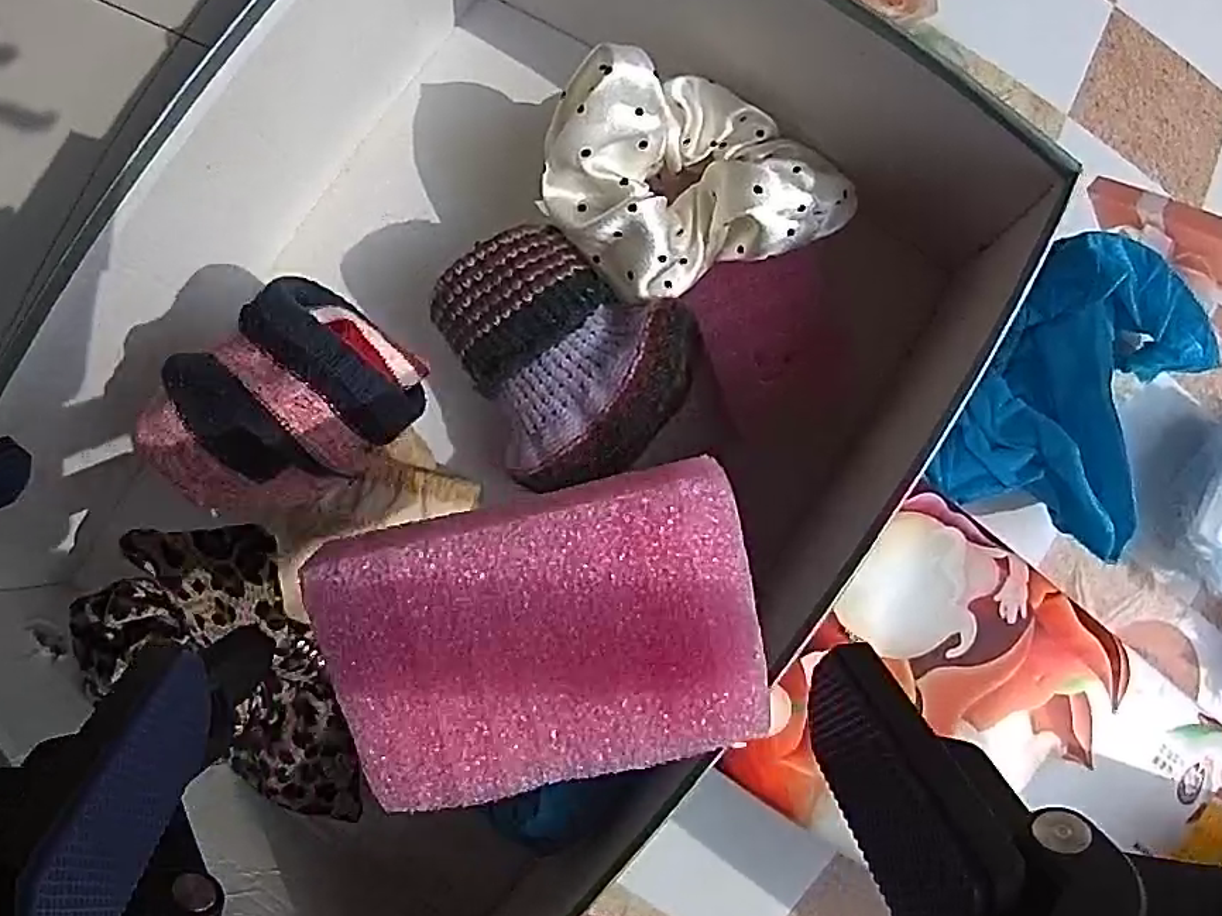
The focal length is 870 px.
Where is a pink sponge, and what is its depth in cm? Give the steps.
Location: (580, 633)
Opposite edges: (335, 690), (752, 593)
Apparent span = sqrt((752 - 335)^2 + (690 - 593)^2) = 428 px
Actual span: about 7.7 cm
Depth = focal length * actual span / apparent span = 870 * 7.7 / 428 = 15.7 cm
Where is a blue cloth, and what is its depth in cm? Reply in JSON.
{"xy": [1105, 308], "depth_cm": 22.0}
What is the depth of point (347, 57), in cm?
26.3
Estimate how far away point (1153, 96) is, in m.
0.255
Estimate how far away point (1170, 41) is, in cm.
25.2
